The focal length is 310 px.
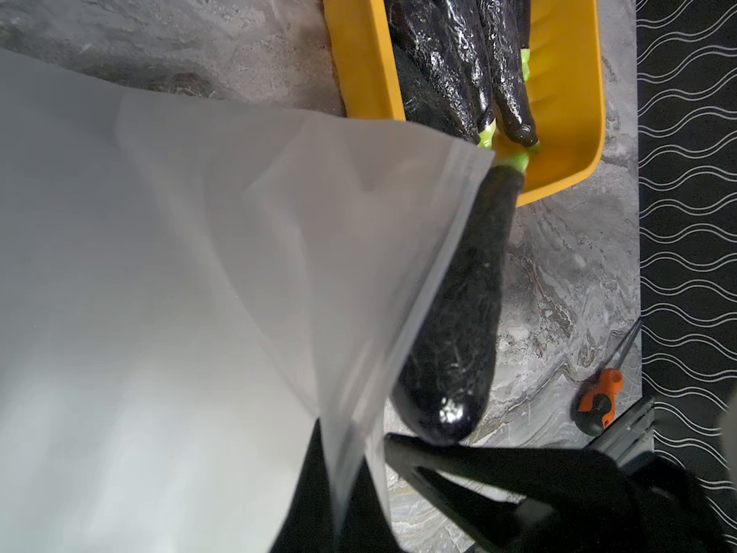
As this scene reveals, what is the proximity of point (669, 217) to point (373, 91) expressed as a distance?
0.622 meters

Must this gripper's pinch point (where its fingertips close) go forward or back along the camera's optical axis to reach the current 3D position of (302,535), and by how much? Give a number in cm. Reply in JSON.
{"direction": "back", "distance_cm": 3.8}

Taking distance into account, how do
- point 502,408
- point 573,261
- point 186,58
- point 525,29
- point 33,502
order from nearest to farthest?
point 33,502 < point 186,58 < point 525,29 < point 502,408 < point 573,261

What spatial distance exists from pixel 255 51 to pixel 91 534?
24.3cm

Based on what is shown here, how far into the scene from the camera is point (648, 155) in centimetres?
57.1

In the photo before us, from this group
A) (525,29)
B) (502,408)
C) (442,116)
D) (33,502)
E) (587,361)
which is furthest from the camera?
(587,361)

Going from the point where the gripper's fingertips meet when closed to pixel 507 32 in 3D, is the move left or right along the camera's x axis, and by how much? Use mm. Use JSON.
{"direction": "right", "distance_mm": 122}

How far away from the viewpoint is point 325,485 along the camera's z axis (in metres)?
0.070

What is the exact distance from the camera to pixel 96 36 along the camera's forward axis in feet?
0.438

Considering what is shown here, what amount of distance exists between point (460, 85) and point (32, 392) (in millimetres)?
297

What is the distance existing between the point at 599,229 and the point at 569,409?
0.771ft

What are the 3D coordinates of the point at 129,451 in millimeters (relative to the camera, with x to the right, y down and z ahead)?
(-108, 73, 132)

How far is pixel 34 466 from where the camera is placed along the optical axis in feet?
0.376

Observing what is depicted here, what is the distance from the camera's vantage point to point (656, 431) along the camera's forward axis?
0.616 m

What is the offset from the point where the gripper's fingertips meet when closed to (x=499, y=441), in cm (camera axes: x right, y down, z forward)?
(14.7, 11.8, 25.8)

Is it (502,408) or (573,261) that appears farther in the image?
(573,261)

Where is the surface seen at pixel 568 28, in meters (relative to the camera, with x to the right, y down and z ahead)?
(0.172, -0.202, 0.278)

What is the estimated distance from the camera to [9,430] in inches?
4.35

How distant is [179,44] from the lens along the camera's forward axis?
0.506 ft

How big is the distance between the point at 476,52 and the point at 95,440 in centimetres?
32.4

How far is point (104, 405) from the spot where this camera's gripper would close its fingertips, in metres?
0.111

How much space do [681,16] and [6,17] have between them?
0.809 m

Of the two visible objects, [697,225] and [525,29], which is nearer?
[525,29]

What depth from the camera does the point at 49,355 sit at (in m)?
0.118

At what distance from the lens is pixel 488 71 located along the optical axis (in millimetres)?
255

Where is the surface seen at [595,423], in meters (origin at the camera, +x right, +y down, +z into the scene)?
(0.277, 0.168, 0.421)

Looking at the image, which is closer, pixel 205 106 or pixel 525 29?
pixel 205 106
